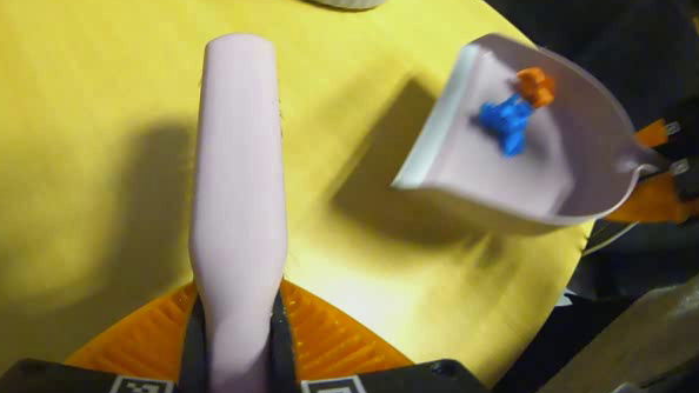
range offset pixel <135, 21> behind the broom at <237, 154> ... 10.6 centimeters
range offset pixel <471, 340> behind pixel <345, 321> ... 14.8 centimeters
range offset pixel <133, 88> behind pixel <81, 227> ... 3.6 centimeters
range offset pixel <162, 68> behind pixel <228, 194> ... 11.1 centimeters
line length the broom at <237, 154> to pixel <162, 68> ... 16.5 centimeters
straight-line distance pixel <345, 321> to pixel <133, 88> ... 21.8 centimeters
